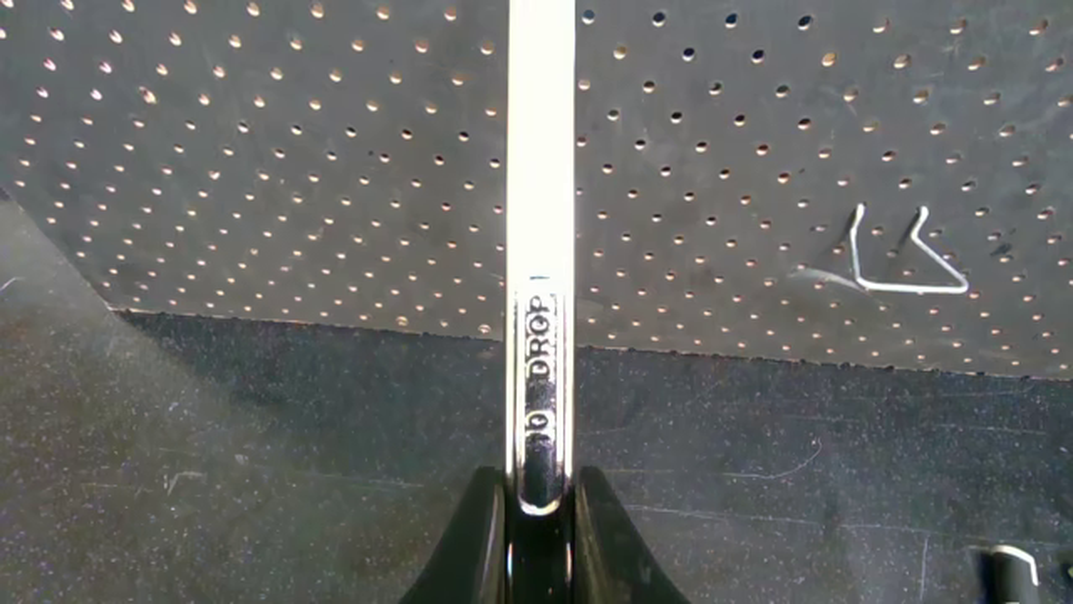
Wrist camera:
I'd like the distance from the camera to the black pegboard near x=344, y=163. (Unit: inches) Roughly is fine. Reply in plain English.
By my estimate, the black pegboard near x=344, y=163 is 10 in from the camera.
